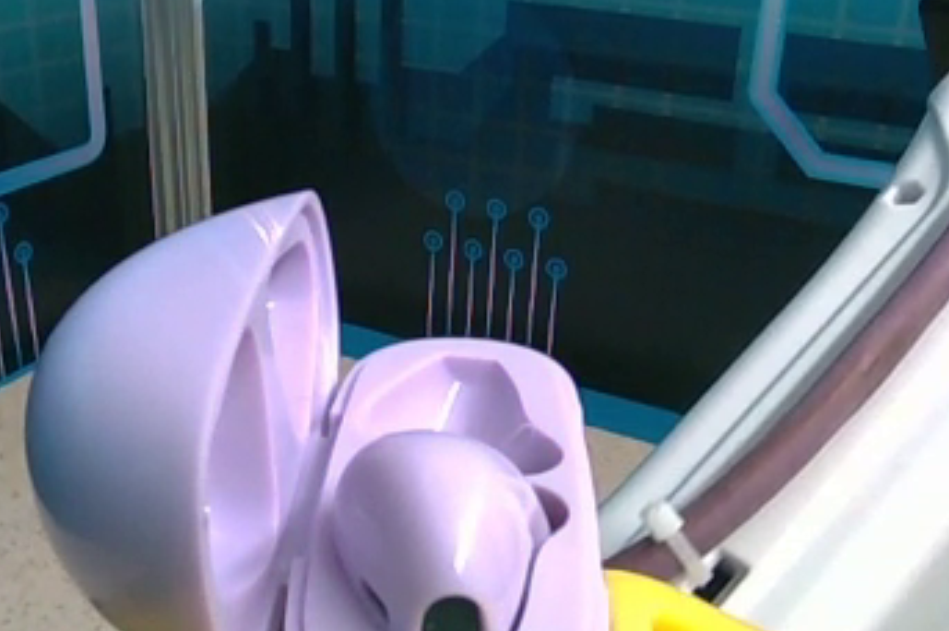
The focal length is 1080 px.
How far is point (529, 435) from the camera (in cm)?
8.0
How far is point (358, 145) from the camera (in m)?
0.91
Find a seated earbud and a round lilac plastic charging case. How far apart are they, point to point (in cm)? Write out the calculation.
Seated earbud: at (441, 527), depth ≈ 6.0 cm
Round lilac plastic charging case: at (195, 427), depth ≈ 5.9 cm
Gap across the image ≈ 1.5 cm
Depth gap = 6.0 - 5.9 = 0.1 cm
Total distance = √(gap across the image² + depth gap²) = √(1.5² + 0.1²) = 1.5 cm
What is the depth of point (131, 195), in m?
0.96
